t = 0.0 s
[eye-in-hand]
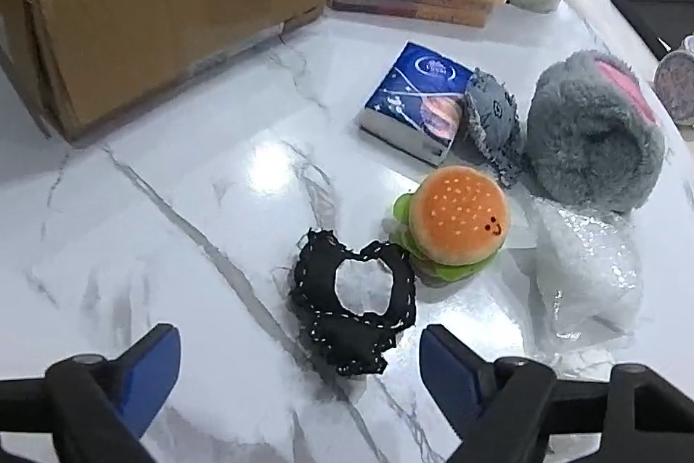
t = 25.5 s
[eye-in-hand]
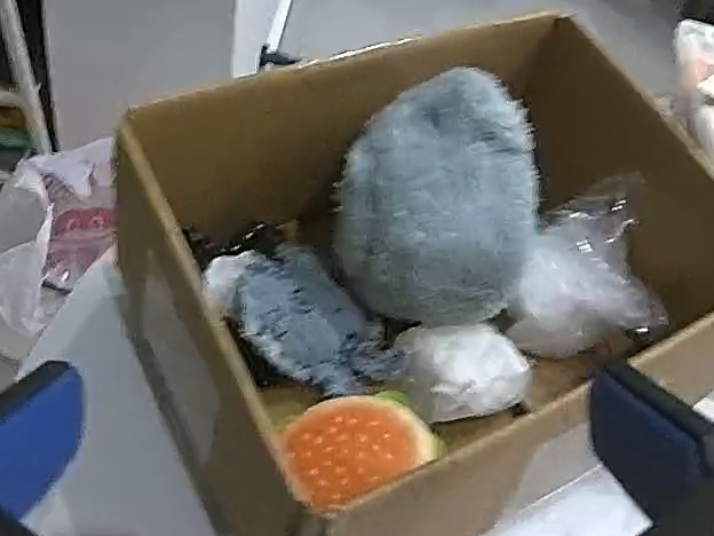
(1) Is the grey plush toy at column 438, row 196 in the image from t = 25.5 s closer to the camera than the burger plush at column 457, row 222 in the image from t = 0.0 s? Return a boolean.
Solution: False
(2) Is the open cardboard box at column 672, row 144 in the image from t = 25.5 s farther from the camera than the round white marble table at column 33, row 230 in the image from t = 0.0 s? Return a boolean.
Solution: True
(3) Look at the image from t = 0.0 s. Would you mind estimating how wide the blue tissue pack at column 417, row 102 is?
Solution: 0.051 metres.
